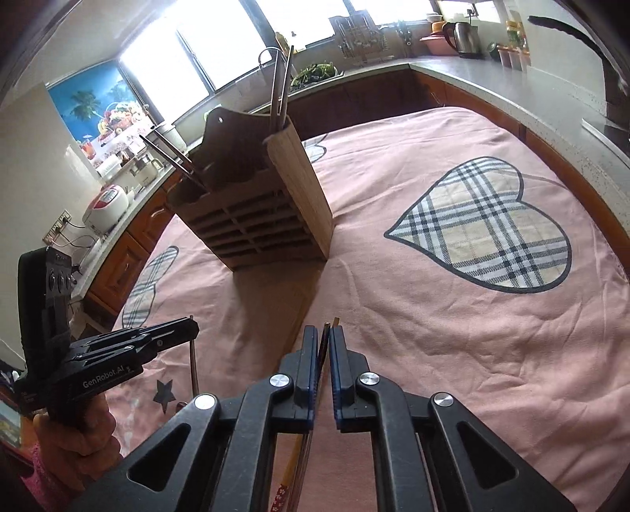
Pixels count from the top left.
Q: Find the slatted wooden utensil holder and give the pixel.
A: [252, 211]
